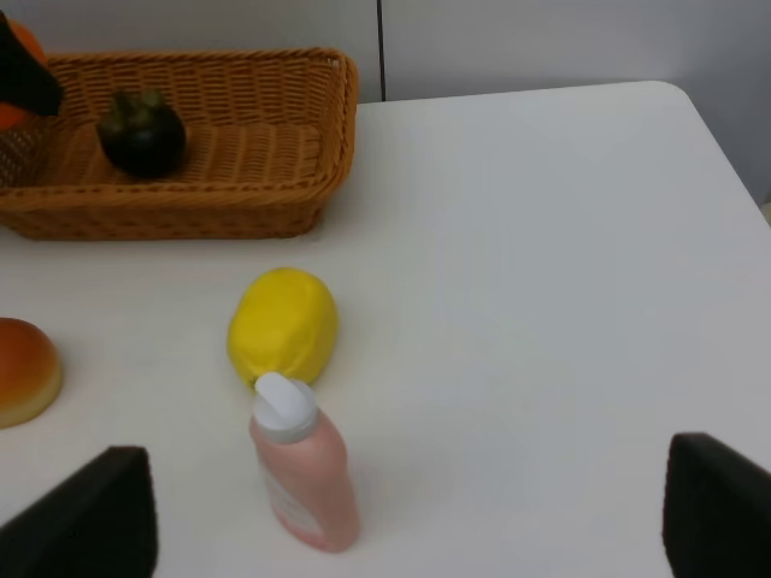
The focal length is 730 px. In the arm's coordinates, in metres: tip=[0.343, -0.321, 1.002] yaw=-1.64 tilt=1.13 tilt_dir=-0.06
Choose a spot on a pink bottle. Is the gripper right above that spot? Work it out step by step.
Pink bottle: pixel (300, 469)
Going straight down, the gripper lands: below the picture
Gap right in the picture ≈ -0.038 m
Gap up in the picture ≈ 0.106 m
Picture right, in the arm's axes = (cos(yaw), sin(yaw)) = (cos(-1.64), sin(-1.64)) = (-0.069, -0.998)
Picture up, in the arm's axes = (-sin(yaw), cos(yaw)) = (0.998, -0.069)
Move = gap right × picture right + gap up × picture up = -0.038 × (-0.069, -0.998) + 0.106 × (0.998, -0.069) = (0.108, 0.031) m
Goal = tip + move = (0.343, -0.321) + (0.108, 0.031) = (0.451, -0.290) m
Length of the move = √(0.108² + 0.031²) = 0.112 m
Lined up (within 0.02 m)? 0.112 ≥ 0.02, so no
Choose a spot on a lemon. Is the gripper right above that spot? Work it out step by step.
Lemon: pixel (282, 325)
Going straight down, the gripper lands: below the picture
Gap right in the picture ≈ -0.058 m
Gap up in the picture ≈ 0.221 m
Picture right, in the arm's axes = (cos(yaw), sin(yaw)) = (cos(-1.64), sin(-1.64)) = (-0.069, -0.998)
Picture up, in the arm's axes = (-sin(yaw), cos(yaw)) = (0.998, -0.069)
Move = gap right × picture right + gap up × picture up = -0.058 × (-0.069, -0.998) + 0.221 × (0.998, -0.069) = (0.225, 0.043) m
Goal = tip + move = (0.343, -0.321) + (0.225, 0.043) = (0.568, -0.278) m
Length of the move = √(0.225² + 0.043²) = 0.229 m
Lined up (within 0.02 m)? 0.229 ≥ 0.02, so no
